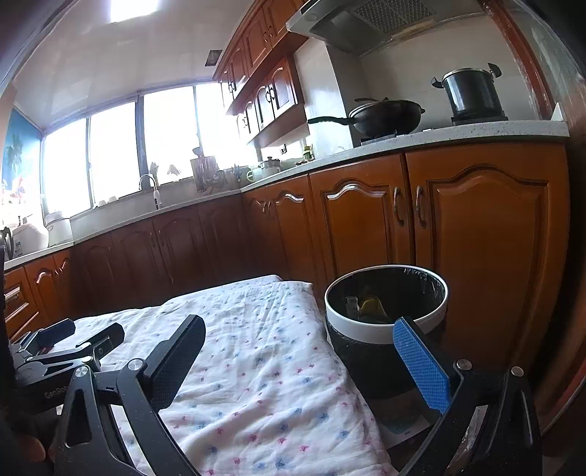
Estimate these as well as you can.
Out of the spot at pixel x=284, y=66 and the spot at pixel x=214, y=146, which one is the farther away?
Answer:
It's the spot at pixel x=214, y=146.
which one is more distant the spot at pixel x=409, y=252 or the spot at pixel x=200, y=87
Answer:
It's the spot at pixel x=200, y=87.
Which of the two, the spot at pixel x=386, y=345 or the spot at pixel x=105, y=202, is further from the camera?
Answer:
The spot at pixel x=105, y=202 is the farther one.
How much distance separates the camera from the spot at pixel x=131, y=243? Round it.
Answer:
That's 4 ft.
